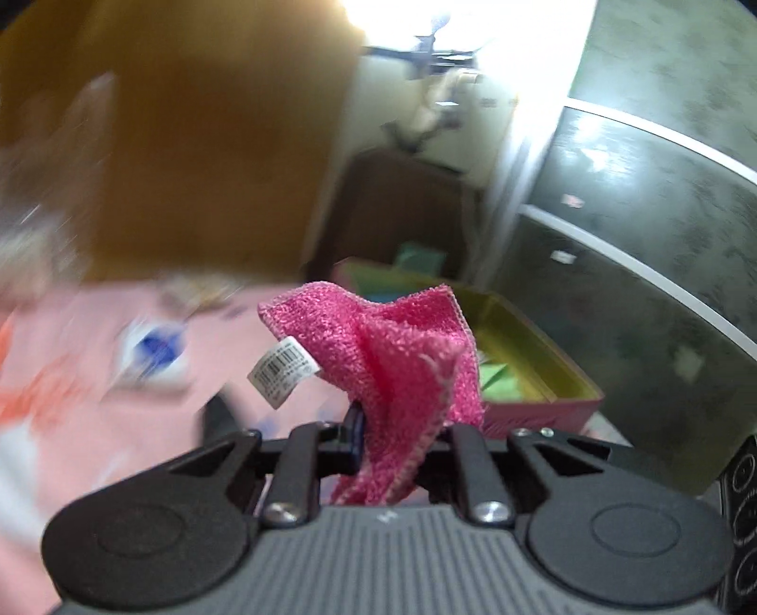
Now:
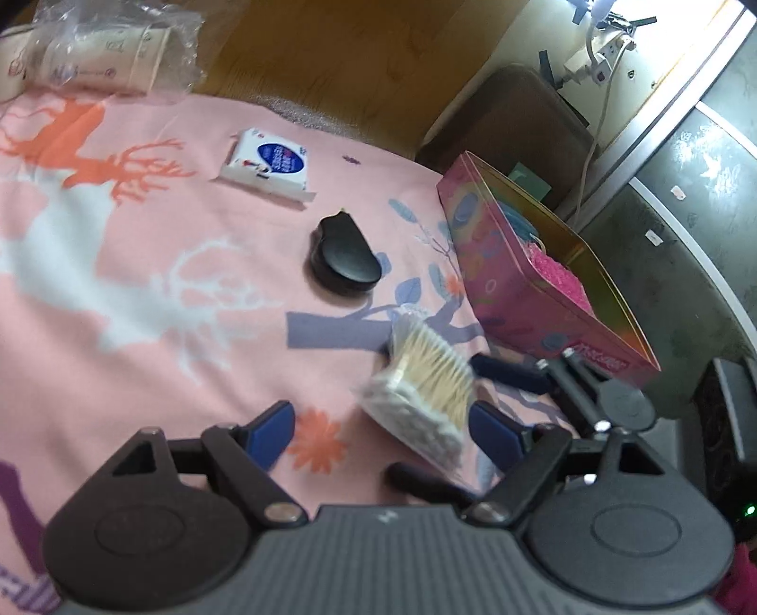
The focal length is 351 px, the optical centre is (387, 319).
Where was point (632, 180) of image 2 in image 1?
[521, 208]
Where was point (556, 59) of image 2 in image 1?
[402, 125]
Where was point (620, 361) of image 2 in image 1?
[549, 417]
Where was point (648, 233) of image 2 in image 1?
[556, 254]
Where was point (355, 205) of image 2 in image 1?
[238, 370]
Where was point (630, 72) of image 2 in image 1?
[484, 102]
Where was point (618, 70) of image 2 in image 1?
[471, 106]
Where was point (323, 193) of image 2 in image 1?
[206, 371]
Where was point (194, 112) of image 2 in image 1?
[83, 313]
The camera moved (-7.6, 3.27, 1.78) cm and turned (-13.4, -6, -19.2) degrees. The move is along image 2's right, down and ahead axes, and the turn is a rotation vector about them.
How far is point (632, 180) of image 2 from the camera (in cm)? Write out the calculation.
Match in image 1: (521, 208)
Lens distortion: too large to triangulate
Estimated depth ~ 55.4 cm
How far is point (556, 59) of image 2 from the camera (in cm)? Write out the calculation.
Match in image 1: (402, 125)
Lens distortion: too large to triangulate
Estimated depth ~ 40.0 cm
